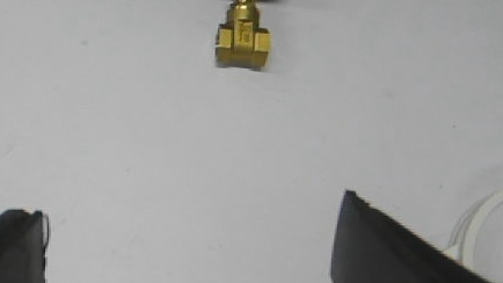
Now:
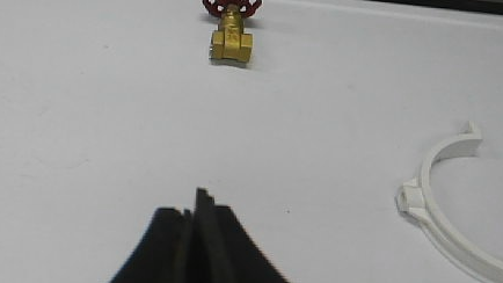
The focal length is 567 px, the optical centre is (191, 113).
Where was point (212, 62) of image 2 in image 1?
[219, 63]
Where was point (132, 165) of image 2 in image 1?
[117, 228]
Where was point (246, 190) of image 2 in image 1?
[252, 260]
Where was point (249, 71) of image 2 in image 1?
[264, 75]
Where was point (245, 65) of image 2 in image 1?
[259, 68]
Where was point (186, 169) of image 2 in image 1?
[181, 232]
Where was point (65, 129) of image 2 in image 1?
[36, 177]
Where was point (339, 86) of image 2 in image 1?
[374, 94]
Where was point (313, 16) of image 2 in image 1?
out of view
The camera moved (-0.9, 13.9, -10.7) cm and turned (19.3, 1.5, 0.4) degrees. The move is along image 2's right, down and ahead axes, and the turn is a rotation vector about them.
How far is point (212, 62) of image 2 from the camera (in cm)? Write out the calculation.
Same point in image 1: (219, 63)
Lens distortion: small
Without the rotation = (219, 63) rotated by (-19.3, -1.5, -0.4) degrees = (205, 257)
Parallax in y = 257 − 62 = 195 px
Pixels from centre = 257 − 113 = 144 px
Depth = (focal length × move down − pixels from centre × move ahead) ÷ parallax = (567 × 13.9 − 144 × (-10.7)) ÷ 195 = (7881.3 − (-1540.8)) ÷ 195 = 9422.1 ÷ 195 = 48.3 cm
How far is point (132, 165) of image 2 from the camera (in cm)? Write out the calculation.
Same point in image 1: (117, 228)
Lens distortion: small
Without the rotation = (117, 228) rotated by (-19.3, -1.5, -0.4) degrees = (92, 452)
Parallax in y = 452 − 165 = 287 px
Pixels from centre = 452 − 113 = 339 px
Depth = (focal length × move down − pixels from centre × move ahead) ÷ parallax = (567 × 13.9 − 339 × (-10.7)) ÷ 287 = (7881.3 − (-3627.3)) ÷ 287 = 11508.6 ÷ 287 = 40.1 cm
